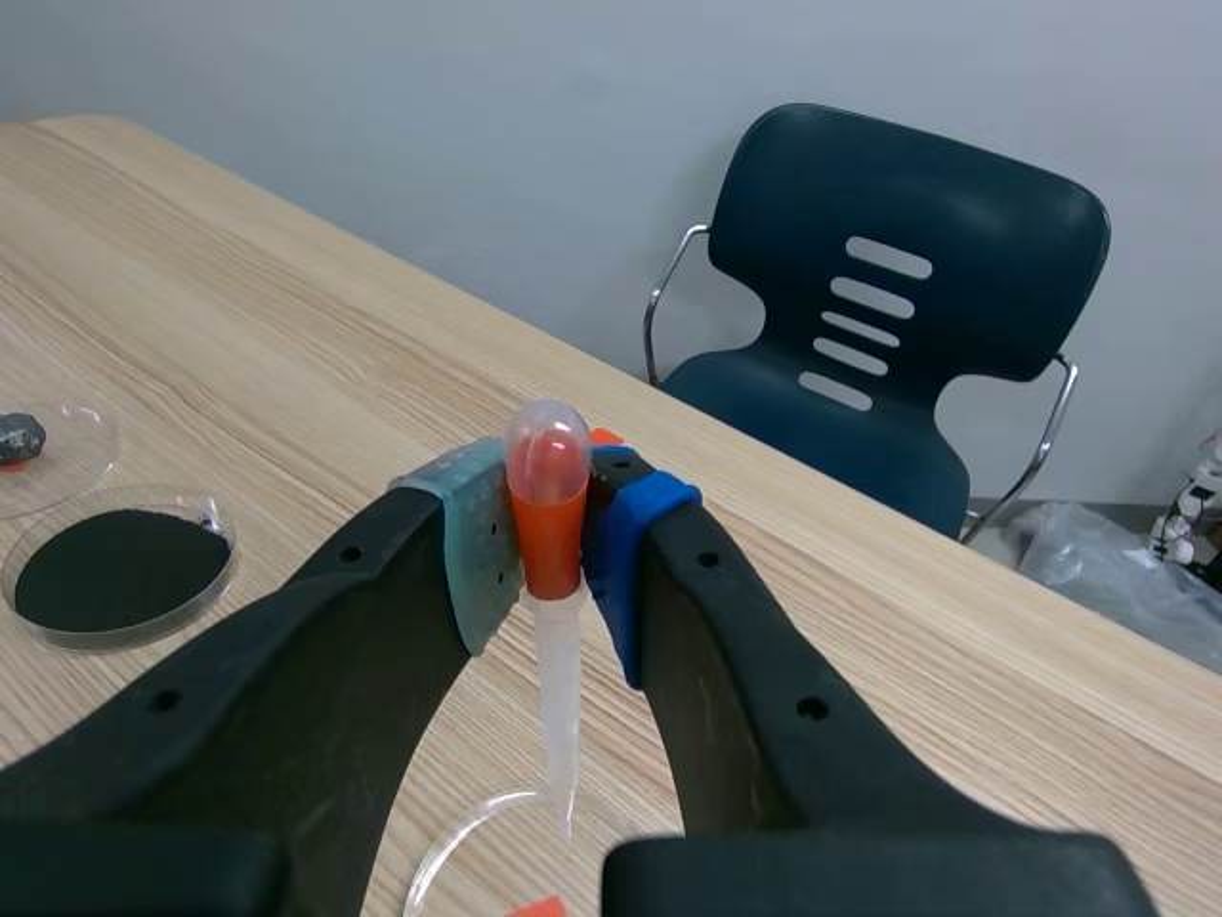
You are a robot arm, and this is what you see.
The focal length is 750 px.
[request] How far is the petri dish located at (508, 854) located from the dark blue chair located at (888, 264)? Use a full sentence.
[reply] The segment joining the petri dish located at (508, 854) and the dark blue chair located at (888, 264) has a length of 83.9 centimetres.
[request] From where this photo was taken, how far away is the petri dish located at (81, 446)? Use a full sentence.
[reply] From where the picture was taken, the petri dish located at (81, 446) is about 38.4 centimetres away.
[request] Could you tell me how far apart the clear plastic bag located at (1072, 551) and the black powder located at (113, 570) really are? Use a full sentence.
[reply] A straight line from the clear plastic bag located at (1072, 551) to the black powder located at (113, 570) would be 147.1 centimetres long.
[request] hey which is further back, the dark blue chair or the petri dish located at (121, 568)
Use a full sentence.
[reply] Comparing how far the dark blue chair and the petri dish located at (121, 568) are from the camera, the farther is the dark blue chair.
